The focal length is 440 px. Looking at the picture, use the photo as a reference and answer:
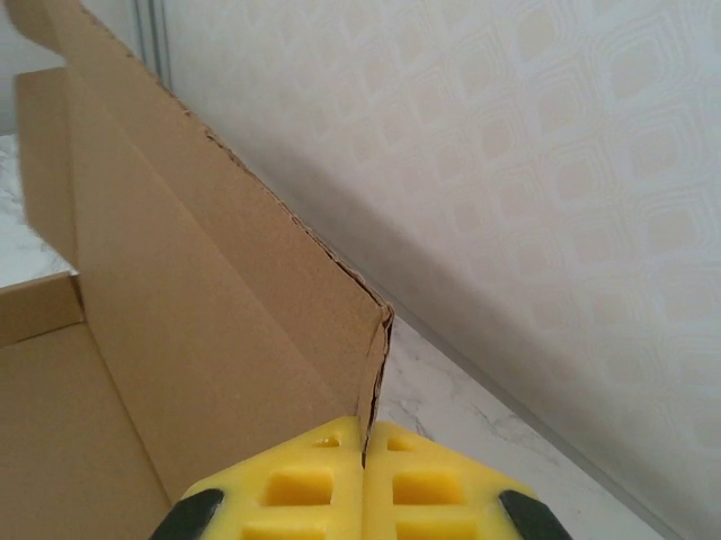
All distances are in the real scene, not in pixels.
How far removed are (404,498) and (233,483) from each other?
2.6 cm

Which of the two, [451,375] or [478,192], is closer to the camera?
[478,192]

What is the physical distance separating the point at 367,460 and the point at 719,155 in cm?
26.5

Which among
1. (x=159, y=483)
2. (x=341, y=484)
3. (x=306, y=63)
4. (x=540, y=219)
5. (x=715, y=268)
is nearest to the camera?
(x=341, y=484)

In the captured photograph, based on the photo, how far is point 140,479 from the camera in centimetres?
27.9

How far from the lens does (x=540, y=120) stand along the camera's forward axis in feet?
0.961

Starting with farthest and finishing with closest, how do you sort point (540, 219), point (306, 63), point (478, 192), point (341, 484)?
point (306, 63) > point (478, 192) > point (540, 219) > point (341, 484)

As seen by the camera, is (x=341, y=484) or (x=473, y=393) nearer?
(x=341, y=484)

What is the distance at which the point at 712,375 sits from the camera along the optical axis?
0.910 ft

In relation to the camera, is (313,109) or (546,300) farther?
(313,109)

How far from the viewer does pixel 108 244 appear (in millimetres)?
250

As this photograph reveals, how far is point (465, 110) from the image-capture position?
0.330 meters

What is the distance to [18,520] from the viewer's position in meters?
0.255

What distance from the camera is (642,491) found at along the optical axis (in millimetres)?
342

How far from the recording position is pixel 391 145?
39.9 centimetres

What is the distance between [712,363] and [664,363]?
1.06 inches

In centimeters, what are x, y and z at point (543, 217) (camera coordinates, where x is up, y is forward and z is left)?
(4.1, 31.9, -13.2)

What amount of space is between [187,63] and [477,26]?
18.87 inches

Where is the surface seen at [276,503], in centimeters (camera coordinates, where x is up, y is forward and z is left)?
(-3.5, 6.6, 1.3)

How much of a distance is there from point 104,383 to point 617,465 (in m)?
0.400

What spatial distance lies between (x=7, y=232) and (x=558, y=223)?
0.503m

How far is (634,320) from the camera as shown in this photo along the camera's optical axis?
0.300 meters

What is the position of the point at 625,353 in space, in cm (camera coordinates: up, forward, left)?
(-5.7, 31.4, -18.9)
